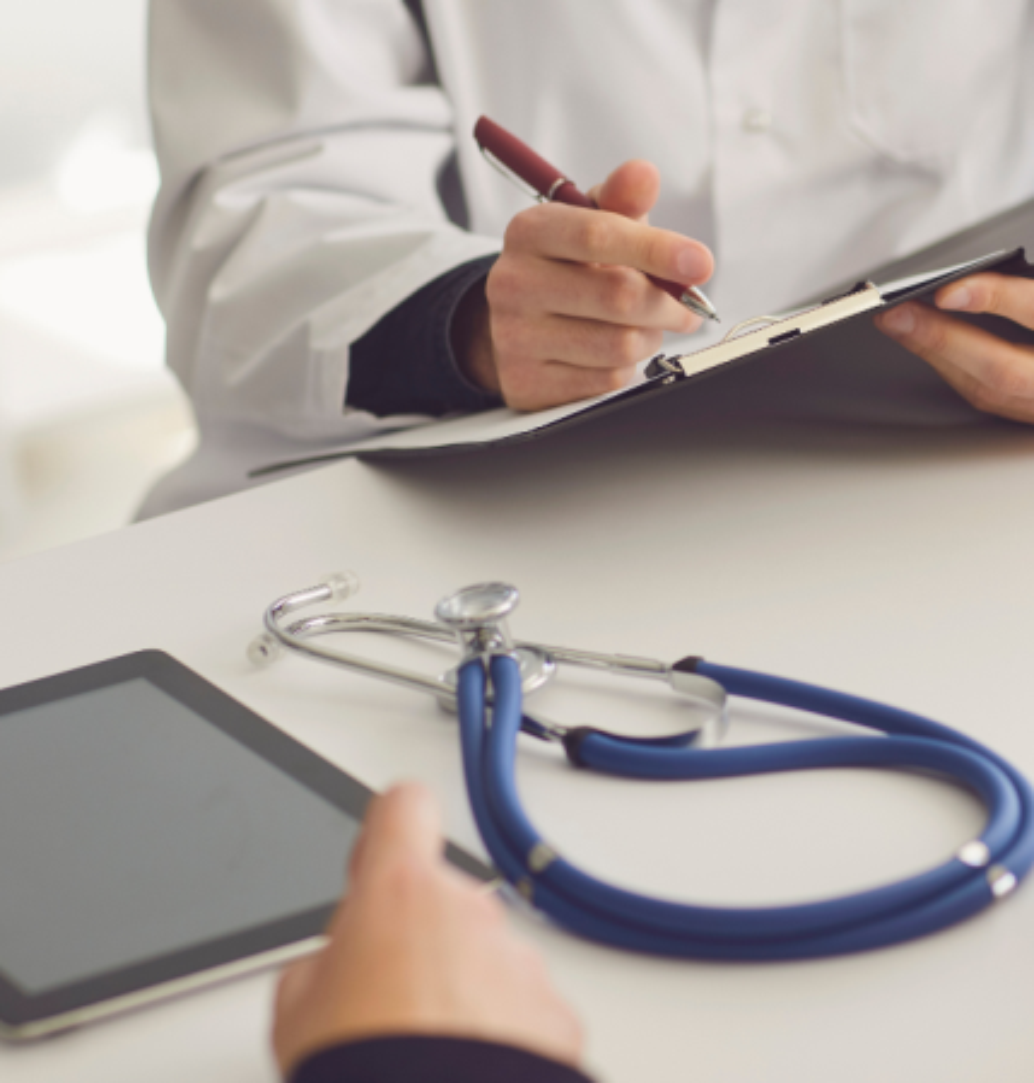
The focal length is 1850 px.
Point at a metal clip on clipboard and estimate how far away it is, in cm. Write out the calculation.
Position in the image: (765, 334)
Edge pixels: (647, 377), (878, 293)
Size in pixels = √((878 − 647)² + (377 − 293)²) = 246 px
Actual size ≈ 9.2 cm
Distance from the camera = focal length × actual size / size in pixels = 1850 × 9.2 / 246 = 69.2 cm
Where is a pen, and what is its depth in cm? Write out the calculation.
Position in the image: (562, 191)
Edge pixels: (476, 126), (717, 319)
Size in pixels = √((717 − 476)² + (319 − 126)²) = 309 px
Actual size ≈ 14.2 cm
Distance from the camera = focal length × actual size / size in pixels = 1850 × 14.2 / 309 = 85.0 cm
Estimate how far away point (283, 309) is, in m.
0.98
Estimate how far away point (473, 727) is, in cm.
58.1
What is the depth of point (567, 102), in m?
1.10
